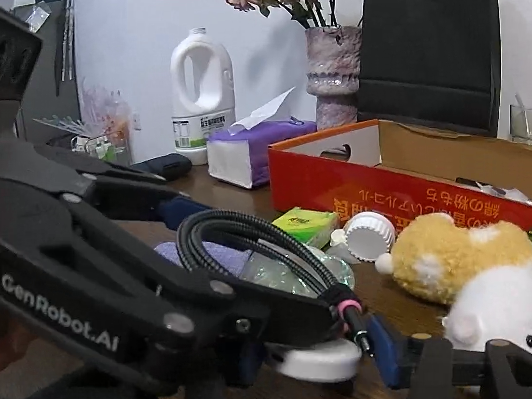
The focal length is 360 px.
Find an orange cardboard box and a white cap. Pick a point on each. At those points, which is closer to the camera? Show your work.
Orange cardboard box: at (319, 167), depth: about 33.0 cm
White cap: at (370, 234), depth: about 28.1 cm
Depths: 28.1 < 33.0
Answer: white cap
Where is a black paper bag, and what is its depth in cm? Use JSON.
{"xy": [431, 42], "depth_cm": 53.5}
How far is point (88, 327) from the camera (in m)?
0.064
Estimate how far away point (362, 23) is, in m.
0.591
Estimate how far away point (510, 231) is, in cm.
20.9
